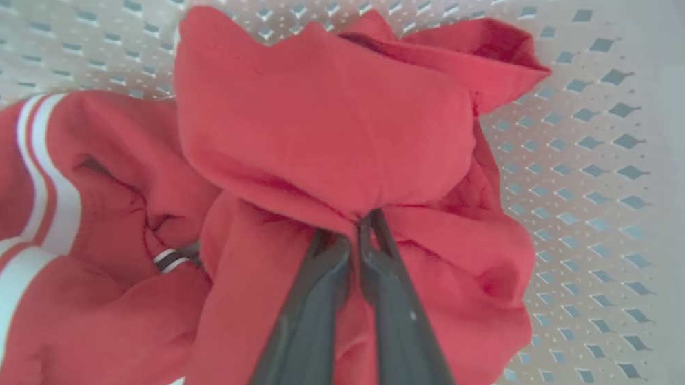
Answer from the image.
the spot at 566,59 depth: 0.14 m
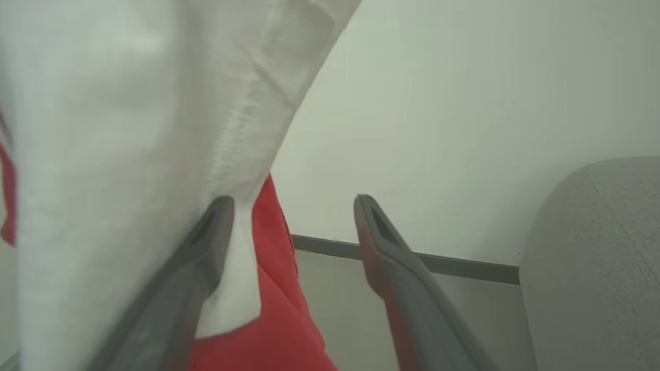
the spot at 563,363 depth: 0.34 m
